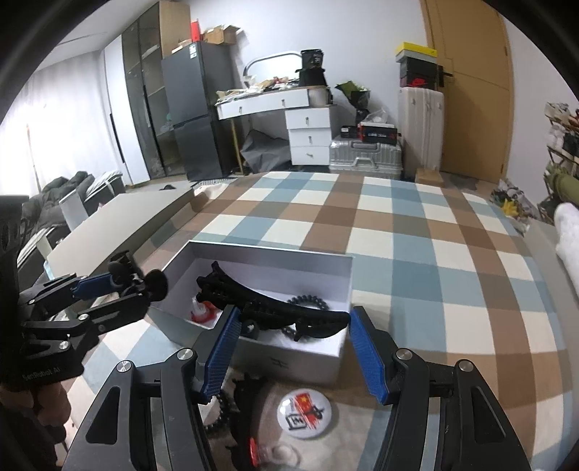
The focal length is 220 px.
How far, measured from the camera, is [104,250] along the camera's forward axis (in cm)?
28.8

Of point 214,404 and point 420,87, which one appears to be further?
point 420,87

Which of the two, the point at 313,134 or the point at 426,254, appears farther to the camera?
the point at 313,134

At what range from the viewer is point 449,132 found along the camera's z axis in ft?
4.70

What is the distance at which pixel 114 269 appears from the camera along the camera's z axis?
12.5 cm

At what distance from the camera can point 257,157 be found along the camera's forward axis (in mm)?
1788

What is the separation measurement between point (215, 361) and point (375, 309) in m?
0.18

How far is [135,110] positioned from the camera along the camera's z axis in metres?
1.72

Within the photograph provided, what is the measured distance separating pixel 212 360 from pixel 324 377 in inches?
4.05

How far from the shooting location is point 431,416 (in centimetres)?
11.9

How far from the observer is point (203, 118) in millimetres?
1605

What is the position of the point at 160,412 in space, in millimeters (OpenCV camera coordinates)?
(-125, 147, 136)

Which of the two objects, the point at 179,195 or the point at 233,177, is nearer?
the point at 179,195

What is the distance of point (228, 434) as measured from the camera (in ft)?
0.42

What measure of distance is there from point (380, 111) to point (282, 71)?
94.5 centimetres

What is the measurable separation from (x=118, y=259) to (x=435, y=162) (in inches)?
68.21

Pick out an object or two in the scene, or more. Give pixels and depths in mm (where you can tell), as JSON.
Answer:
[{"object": "open white box", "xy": [308, 362], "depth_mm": 133}, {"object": "black spiral hair tie", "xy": [308, 303]}, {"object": "round badge", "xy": [306, 411], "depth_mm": 139}, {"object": "grey bench", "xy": [119, 221], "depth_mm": 377}]

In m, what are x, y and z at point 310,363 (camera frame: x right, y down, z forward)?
(0.009, 0.073, 0.133)
